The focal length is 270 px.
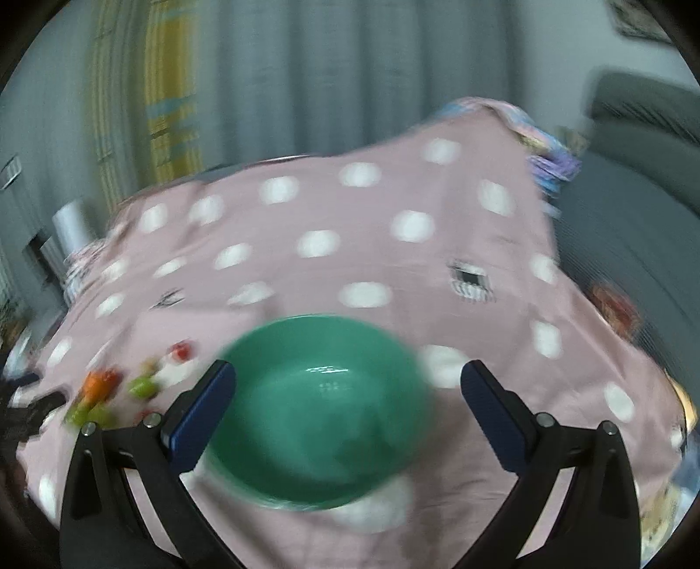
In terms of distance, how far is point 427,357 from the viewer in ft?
1.07

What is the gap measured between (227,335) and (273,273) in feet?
0.62

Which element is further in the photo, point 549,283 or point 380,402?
point 549,283

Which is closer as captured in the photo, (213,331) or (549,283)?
(213,331)

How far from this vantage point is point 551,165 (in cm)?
48.5

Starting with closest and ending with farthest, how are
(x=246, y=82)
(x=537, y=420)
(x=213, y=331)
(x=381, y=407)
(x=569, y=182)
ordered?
(x=537, y=420)
(x=381, y=407)
(x=213, y=331)
(x=569, y=182)
(x=246, y=82)

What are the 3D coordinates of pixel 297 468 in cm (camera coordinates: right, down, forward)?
(-5.1, 17.2, 20.5)

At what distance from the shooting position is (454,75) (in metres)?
0.82

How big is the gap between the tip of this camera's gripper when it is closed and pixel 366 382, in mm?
166

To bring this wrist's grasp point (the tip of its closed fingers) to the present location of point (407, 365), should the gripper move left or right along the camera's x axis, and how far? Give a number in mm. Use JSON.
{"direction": "right", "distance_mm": 49}

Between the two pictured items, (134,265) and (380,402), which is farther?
(134,265)

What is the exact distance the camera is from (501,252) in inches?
17.67

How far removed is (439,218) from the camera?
0.50 metres

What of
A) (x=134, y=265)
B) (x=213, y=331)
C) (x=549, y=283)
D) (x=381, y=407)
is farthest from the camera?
(x=134, y=265)

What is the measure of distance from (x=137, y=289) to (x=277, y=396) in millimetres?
508

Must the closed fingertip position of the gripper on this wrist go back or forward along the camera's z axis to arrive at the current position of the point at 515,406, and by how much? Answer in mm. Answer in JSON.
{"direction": "back", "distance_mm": 59}

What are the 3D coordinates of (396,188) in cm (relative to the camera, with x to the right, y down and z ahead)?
(9.7, -21.3, 55.7)

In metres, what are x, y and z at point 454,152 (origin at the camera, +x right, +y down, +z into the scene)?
(0.220, -0.285, 0.497)

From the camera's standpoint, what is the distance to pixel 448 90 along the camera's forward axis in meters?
0.86

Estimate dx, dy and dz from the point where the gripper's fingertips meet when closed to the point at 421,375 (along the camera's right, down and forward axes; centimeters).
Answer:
(5.7, 3.7, 7.9)

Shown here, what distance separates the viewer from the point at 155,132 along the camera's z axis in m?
0.72

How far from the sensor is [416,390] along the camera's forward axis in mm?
209

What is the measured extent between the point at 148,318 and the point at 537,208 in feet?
2.57

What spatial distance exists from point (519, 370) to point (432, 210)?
352mm

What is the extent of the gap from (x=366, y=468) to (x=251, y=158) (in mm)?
1075

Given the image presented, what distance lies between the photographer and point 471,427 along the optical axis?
23.3 cm

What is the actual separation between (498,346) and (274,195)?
1.860 ft
